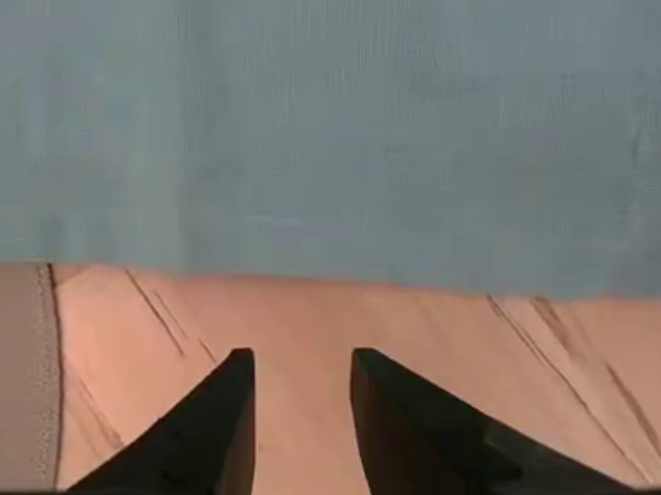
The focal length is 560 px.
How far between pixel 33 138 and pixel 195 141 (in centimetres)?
5.0

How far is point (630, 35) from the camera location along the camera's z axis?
0.139m

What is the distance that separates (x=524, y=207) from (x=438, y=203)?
2.0 centimetres

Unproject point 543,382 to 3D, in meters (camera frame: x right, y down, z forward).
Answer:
(0.054, 0.035, 0.151)

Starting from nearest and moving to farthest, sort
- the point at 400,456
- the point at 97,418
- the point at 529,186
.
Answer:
the point at 400,456 → the point at 529,186 → the point at 97,418

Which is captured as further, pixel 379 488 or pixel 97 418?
pixel 97 418

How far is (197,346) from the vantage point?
0.521 feet

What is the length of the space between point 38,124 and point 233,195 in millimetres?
62

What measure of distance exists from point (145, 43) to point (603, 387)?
150mm

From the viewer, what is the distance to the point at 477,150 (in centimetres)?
14.5

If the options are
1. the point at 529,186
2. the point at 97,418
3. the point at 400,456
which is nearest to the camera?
the point at 400,456

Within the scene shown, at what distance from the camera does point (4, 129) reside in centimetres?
15.5

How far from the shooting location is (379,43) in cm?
14.4

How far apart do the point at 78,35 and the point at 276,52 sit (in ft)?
0.187

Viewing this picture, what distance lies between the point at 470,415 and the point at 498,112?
3.49 inches

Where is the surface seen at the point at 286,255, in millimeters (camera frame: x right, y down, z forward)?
(-13, 2, 153)

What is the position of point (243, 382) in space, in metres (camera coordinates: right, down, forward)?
(-0.014, 0.021, 0.086)

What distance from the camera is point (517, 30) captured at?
14.1cm

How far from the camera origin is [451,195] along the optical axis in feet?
0.483

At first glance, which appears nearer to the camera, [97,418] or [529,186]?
[529,186]

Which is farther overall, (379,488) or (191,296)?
(191,296)

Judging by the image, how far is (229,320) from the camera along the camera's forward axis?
15.7cm

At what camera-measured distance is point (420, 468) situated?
0.074 metres
